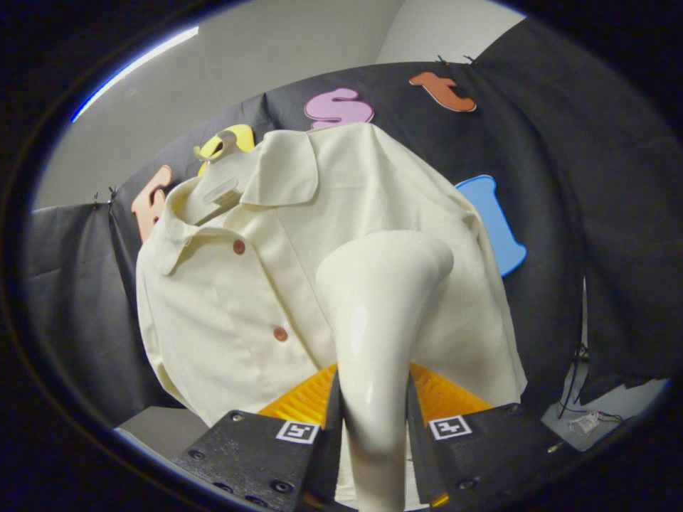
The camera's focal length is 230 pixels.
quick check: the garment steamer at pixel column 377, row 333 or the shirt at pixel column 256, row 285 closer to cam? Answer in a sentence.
The closer one is the garment steamer.

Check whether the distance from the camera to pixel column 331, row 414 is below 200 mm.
yes

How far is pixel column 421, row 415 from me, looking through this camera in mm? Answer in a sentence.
That's 69 mm.

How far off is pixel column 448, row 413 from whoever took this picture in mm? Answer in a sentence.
Pixel column 448, row 413 sits about 67 mm away.

